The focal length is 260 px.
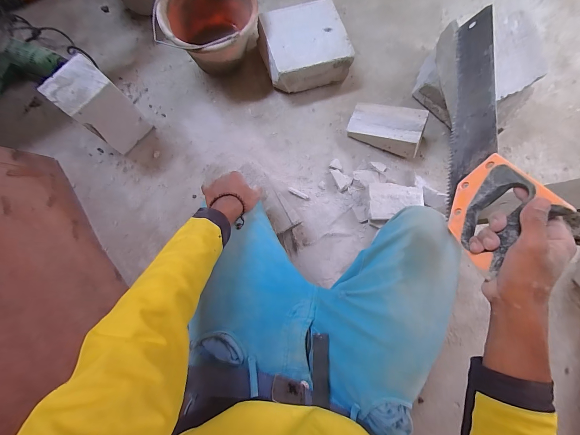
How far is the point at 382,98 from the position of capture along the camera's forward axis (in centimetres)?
80.1

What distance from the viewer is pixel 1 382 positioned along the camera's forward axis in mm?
424

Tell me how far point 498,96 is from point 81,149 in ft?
3.607

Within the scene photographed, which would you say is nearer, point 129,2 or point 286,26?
point 286,26

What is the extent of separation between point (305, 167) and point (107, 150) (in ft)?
1.893

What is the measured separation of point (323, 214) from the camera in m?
0.736

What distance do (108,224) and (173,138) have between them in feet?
0.972

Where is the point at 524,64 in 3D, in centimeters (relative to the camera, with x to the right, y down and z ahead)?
(55.1, -36.0, 60.9)

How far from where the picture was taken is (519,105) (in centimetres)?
70.4

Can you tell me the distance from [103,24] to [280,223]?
34.06 inches

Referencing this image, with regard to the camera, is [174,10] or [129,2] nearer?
[174,10]

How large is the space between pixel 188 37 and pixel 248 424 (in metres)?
0.922

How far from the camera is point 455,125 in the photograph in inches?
17.79

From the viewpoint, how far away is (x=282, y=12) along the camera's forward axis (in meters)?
0.719

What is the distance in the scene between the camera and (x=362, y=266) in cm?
42.3

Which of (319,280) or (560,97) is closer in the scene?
(319,280)

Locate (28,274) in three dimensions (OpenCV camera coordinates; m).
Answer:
(-0.491, 0.107, 0.487)

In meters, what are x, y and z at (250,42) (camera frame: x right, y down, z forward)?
(-0.122, -0.539, 0.797)

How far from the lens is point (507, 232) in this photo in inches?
12.23

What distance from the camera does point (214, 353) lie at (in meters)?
0.379

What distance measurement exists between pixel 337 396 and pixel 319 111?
715mm
